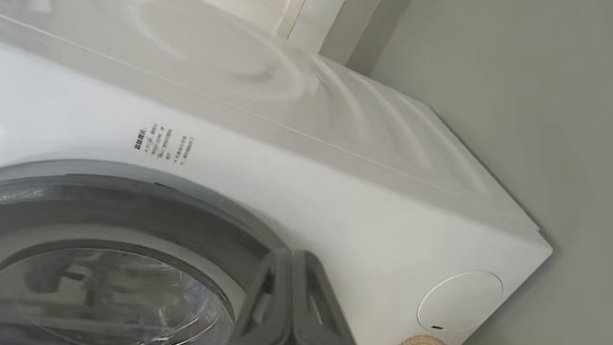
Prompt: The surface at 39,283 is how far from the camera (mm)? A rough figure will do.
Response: Estimated at 465 millimeters.

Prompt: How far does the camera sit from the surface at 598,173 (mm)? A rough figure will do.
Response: Roughly 563 millimeters.

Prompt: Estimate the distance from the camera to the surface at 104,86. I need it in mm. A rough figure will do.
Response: Approximately 384 millimeters.

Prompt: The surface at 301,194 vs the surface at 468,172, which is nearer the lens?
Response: Should be the surface at 301,194.

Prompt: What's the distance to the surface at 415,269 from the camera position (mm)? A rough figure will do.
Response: 525 millimeters.

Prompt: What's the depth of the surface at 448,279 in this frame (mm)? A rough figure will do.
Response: I'd estimate 543 millimeters.

